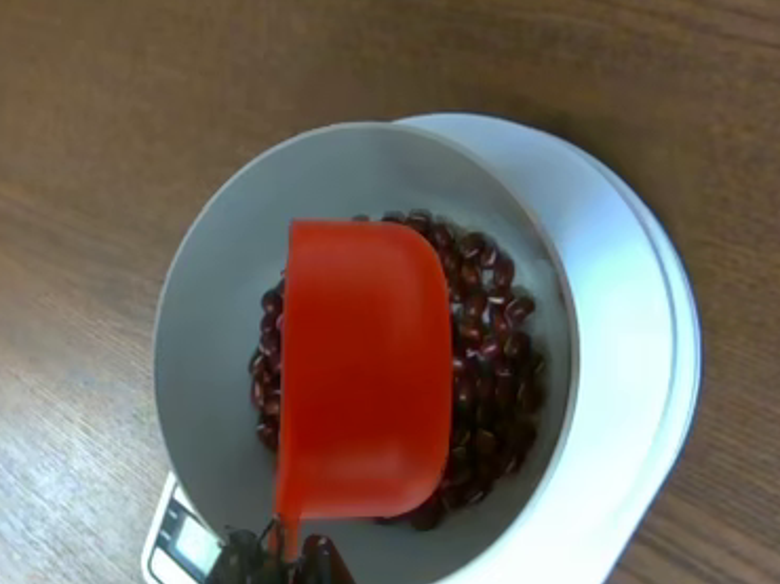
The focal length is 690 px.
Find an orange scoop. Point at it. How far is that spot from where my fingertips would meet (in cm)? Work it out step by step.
Where the fingertips would meet: at (290, 569), depth ≈ 9.5 cm
Orange scoop: at (365, 420), depth ≈ 9.4 cm
Ahead = object depth - fingertip depth = 9.4 - 9.5 = -0.1 cm
Right of the fingertips ≈ 1.0 cm
Down from the fingertips ≈ -2.1 cm
Total distance = √(ahead² + right² + down²) = √((-0.1)² + 1.0² + (-2.1)²) = 2.3 cm
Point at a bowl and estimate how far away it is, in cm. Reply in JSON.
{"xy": [351, 169], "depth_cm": 19.4}
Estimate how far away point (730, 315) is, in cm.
20.1
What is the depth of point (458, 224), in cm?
20.1
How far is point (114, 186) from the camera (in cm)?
34.4
